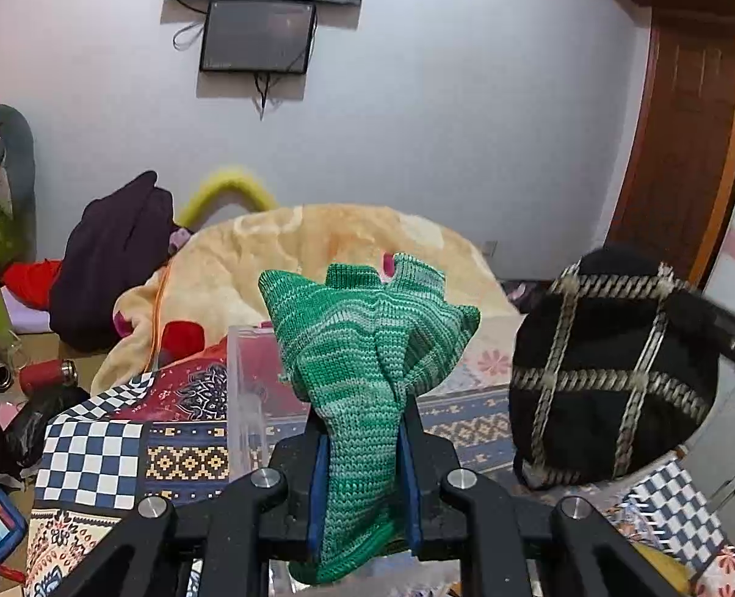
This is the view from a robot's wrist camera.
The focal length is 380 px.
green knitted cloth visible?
yes
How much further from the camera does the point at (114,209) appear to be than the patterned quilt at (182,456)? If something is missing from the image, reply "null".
484 mm
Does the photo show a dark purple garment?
yes
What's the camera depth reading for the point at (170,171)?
1275 mm
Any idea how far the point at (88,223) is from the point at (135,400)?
608 mm
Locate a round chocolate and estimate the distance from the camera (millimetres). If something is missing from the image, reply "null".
null
